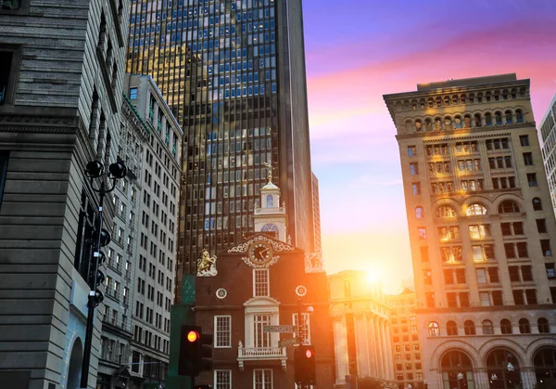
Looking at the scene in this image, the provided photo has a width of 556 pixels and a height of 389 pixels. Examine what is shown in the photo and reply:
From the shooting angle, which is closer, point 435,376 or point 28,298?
point 28,298

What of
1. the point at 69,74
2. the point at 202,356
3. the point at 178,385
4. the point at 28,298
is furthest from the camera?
the point at 178,385

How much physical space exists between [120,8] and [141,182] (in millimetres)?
44368

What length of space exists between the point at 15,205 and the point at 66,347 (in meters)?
6.35

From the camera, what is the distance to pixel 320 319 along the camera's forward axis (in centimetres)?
5862

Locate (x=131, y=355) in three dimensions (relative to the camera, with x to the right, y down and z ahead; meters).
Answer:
(-18.43, 20.12, 67.25)

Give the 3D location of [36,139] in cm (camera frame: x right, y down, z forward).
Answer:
(-978, -221, 2170)

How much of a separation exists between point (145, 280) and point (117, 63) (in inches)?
1885

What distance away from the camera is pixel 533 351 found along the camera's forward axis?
70688mm

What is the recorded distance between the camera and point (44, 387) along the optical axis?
18625 millimetres

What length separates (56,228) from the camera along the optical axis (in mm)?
20469

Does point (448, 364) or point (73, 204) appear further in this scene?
point (448, 364)

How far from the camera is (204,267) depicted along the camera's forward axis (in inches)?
2467

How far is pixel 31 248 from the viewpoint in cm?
2009

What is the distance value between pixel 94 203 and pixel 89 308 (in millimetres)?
11478

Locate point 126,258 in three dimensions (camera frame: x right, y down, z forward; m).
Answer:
(-19.51, 8.23, 69.00)

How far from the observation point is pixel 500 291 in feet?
246

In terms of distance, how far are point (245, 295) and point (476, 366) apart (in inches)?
1353

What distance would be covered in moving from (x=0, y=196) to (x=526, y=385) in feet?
226

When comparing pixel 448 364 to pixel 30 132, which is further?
pixel 448 364

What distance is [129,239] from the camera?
2793 inches

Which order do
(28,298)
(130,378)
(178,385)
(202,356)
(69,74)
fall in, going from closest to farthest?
(202,356) → (28,298) → (69,74) → (178,385) → (130,378)

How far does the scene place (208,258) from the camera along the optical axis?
6194cm
